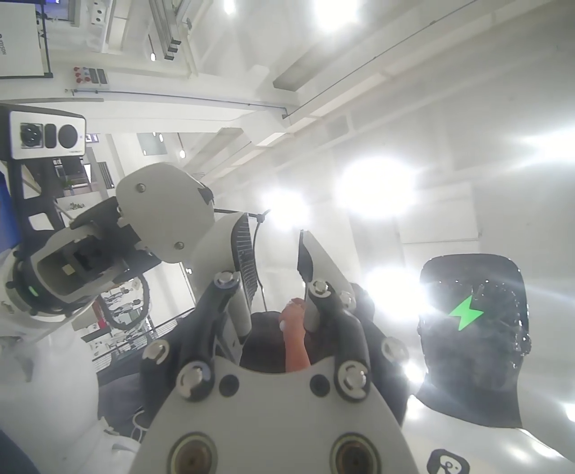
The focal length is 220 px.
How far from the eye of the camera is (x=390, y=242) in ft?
19.78

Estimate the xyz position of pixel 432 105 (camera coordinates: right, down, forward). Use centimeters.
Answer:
(341.0, -293.8, 456.3)

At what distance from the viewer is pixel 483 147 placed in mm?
3824

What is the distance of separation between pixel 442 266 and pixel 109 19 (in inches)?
291.77

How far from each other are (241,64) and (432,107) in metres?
4.82

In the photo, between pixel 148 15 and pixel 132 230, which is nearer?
pixel 132 230

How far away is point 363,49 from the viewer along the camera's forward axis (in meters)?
4.73

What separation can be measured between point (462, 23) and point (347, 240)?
5.39 meters

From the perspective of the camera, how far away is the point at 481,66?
3.58 meters

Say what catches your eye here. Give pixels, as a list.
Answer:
- zip tie (261, 218)

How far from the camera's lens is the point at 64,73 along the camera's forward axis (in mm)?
3013

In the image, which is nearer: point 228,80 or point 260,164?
point 228,80

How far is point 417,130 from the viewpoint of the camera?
495.4 cm

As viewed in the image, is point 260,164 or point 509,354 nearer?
point 509,354

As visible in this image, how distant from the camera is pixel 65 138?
15.3 centimetres

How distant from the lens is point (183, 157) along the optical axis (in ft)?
25.99

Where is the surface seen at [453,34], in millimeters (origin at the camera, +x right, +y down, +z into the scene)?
(3215, -3738, 3510)

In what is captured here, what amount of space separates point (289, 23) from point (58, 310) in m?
6.46
